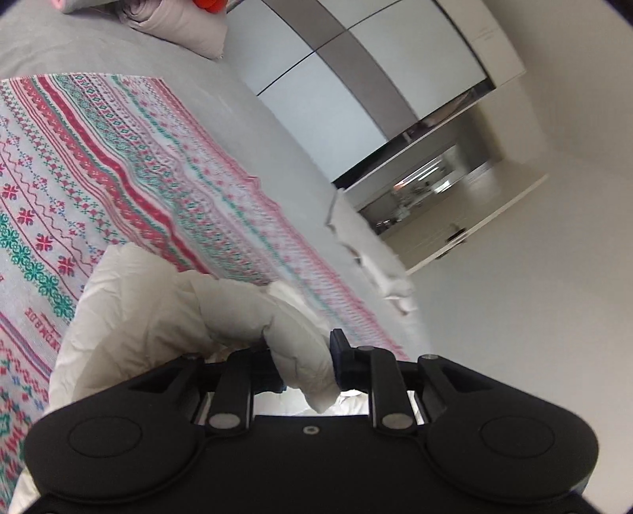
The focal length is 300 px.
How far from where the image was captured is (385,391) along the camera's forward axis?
0.075 metres

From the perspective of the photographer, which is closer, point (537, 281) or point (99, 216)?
point (99, 216)

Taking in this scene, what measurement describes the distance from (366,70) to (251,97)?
1.139 metres

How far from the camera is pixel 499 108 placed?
2031mm

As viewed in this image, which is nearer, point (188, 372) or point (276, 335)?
point (188, 372)

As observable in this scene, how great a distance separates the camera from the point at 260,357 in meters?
0.107

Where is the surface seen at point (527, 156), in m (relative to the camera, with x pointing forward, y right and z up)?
(2.172, 2.185, 1.098)

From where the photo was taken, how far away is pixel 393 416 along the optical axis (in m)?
0.062

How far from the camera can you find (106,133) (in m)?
0.253

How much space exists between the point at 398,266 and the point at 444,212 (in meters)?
1.422

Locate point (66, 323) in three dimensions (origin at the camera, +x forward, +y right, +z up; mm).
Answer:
(136, -153, -36)

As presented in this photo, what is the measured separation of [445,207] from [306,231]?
2.334 m

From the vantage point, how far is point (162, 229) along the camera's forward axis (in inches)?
10.54

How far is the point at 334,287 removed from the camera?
60.2cm

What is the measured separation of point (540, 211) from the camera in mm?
1683

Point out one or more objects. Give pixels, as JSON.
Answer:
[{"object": "white quilted puffer jacket", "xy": [158, 308]}]

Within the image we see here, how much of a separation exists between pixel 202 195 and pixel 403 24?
218.4 centimetres
